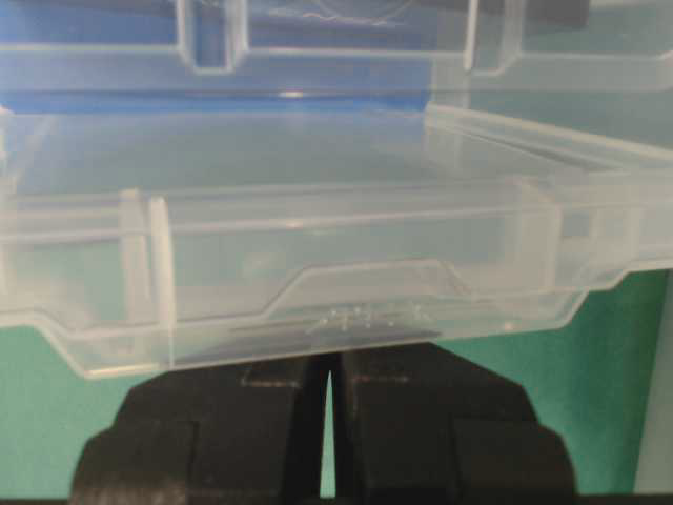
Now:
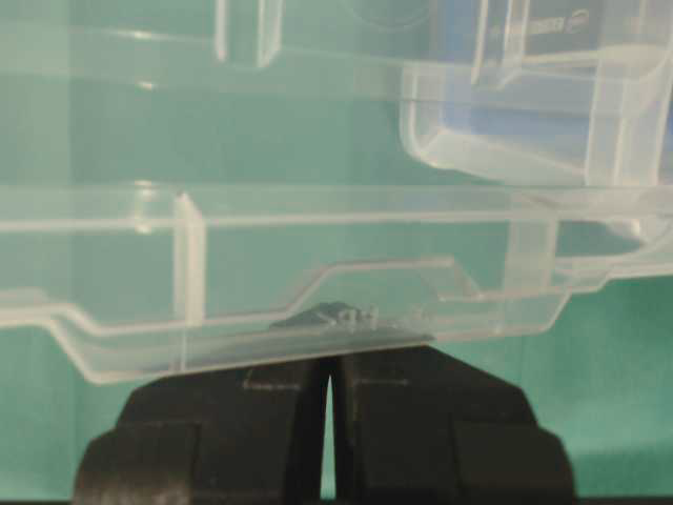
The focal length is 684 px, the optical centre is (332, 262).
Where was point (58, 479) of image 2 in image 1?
out of view
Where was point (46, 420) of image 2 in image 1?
out of view
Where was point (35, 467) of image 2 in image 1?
out of view
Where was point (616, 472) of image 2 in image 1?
out of view
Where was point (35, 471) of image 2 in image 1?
out of view
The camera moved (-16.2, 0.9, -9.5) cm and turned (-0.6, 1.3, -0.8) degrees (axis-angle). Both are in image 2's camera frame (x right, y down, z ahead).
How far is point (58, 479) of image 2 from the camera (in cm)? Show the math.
Same point in image 1: out of view, so can't triangulate
Estimated depth ~ 36.0 cm
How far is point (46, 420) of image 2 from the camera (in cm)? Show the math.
Same point in image 1: out of view, so can't triangulate
Estimated depth ~ 35.2 cm
